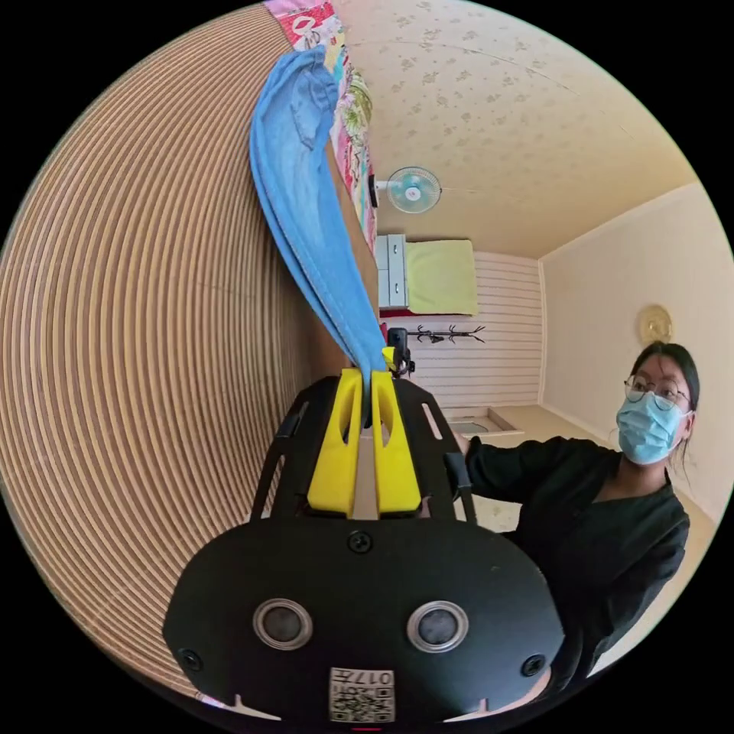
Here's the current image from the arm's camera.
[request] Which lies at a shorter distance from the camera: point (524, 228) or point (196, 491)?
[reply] point (196, 491)
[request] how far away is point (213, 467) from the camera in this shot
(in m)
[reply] 0.12 meters
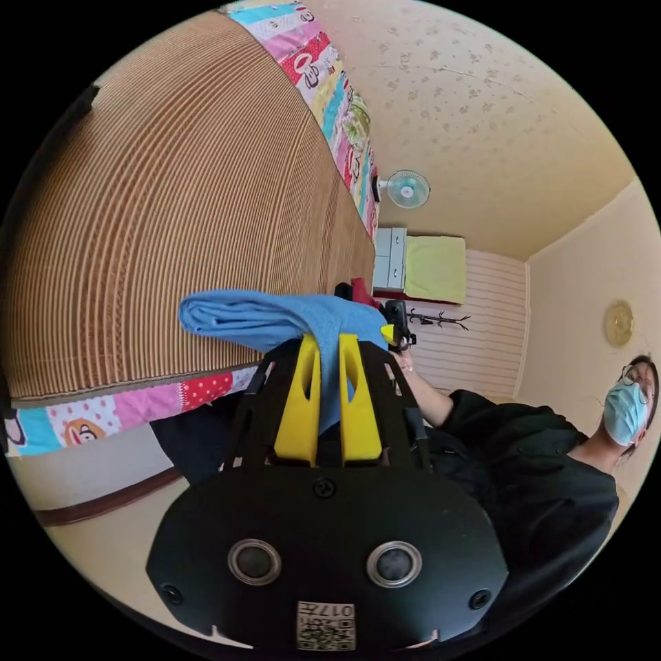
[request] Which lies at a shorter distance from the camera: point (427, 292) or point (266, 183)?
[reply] point (266, 183)
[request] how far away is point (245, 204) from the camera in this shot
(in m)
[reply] 0.26 meters
